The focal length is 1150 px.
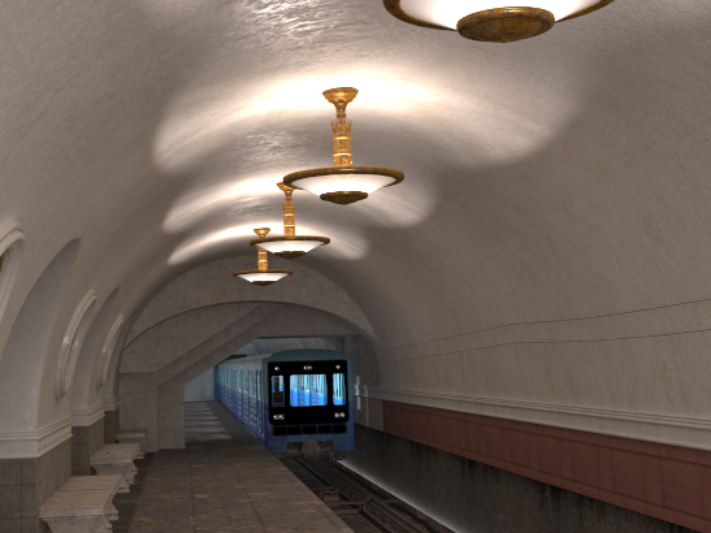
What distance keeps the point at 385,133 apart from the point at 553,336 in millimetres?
3346

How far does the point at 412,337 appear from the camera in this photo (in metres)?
20.5

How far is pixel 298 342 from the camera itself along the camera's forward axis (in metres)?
39.1

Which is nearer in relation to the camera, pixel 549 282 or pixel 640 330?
pixel 640 330

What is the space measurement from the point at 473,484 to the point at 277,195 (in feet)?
18.2

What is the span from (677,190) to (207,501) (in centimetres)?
892

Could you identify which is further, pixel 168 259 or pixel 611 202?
pixel 168 259

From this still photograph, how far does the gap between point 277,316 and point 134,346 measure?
3.58 meters

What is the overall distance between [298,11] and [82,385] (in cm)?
1078

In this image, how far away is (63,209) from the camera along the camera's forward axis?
314 inches

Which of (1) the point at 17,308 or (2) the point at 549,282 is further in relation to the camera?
(2) the point at 549,282

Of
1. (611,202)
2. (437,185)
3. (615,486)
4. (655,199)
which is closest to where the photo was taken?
(655,199)

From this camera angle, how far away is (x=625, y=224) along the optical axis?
9.72 m

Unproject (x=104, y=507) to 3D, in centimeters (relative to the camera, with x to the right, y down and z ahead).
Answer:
(-239, 229, 1101)

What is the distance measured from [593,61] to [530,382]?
711 cm

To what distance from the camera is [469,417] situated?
56.8 feet

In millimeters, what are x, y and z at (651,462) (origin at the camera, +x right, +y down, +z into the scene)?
(2680, 1766, 10725)

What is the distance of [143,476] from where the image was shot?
19.2m

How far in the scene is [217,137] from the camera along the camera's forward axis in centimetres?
1021

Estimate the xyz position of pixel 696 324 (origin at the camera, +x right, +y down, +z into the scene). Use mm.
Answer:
(2722, 457, 9424)

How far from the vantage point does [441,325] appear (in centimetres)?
1799

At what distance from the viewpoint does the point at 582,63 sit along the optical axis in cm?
774

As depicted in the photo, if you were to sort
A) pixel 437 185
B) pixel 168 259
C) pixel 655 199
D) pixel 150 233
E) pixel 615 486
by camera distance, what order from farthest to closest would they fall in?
pixel 168 259 > pixel 150 233 > pixel 437 185 > pixel 615 486 > pixel 655 199
